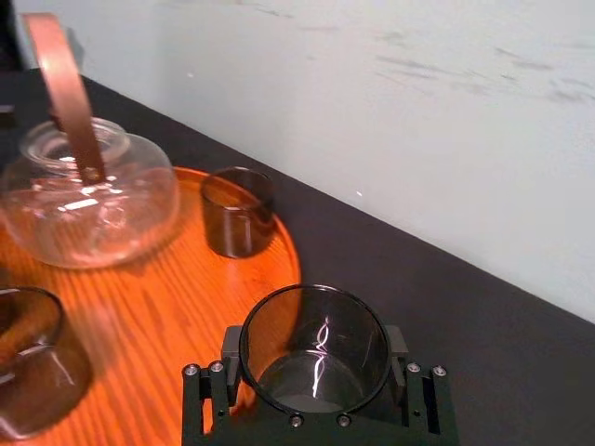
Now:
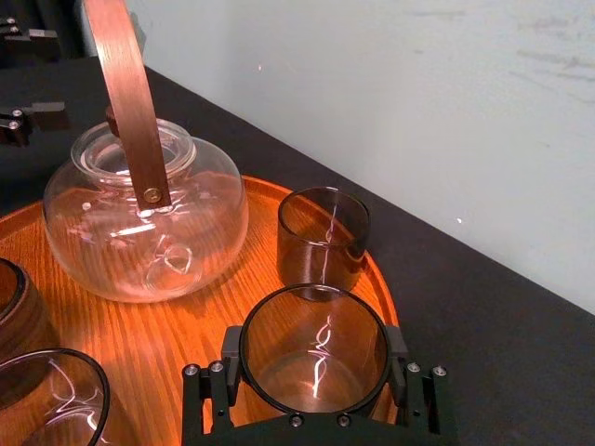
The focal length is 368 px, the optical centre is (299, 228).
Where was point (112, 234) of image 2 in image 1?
[61, 209]
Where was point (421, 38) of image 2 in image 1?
[311, 48]
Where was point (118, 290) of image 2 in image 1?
[68, 258]
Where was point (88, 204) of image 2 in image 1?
[39, 186]
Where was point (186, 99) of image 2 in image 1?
[124, 106]
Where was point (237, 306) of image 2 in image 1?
[172, 268]
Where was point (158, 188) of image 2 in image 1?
[97, 167]
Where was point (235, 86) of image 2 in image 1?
[169, 93]
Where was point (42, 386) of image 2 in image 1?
[8, 334]
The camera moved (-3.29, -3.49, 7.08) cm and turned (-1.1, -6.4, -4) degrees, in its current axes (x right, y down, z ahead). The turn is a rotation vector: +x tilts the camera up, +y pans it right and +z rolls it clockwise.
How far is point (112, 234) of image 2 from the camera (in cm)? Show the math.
Match in image 1: (61, 209)
Lens distortion: small
Without the rotation = (61, 209) rotated by (1.1, 6.4, 4) degrees = (117, 189)
Parallax in y = 189 - 234 = -45 px
Pixels from centre = 189 - 228 = -39 px
Depth = (focal length · move down - pixels from centre · move ahead) / parallax = (368 · (-3.49) - (-39) · 7.08) / (-45) = (-1284.32 - (-276.12)) / (-45) = -1008.2 / (-45) = 22.4 cm
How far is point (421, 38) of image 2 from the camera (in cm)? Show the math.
Match in image 1: (311, 48)
Lens distortion: small
Without the rotation = (311, 48) rotated by (1.1, 6.4, 4) degrees = (366, 40)
Parallax in x = 366 - 421 = -55 px
Pixels from centre = 366 - 299 = 67 px
Depth = (focal length · move right - pixels from centre · move ahead) / parallax = (368 · (-3.29) - 67 · 7.08) / (-55) = (-1210.72 - 474.36) / (-55) = -1685.08 / (-55) = 30.6 cm
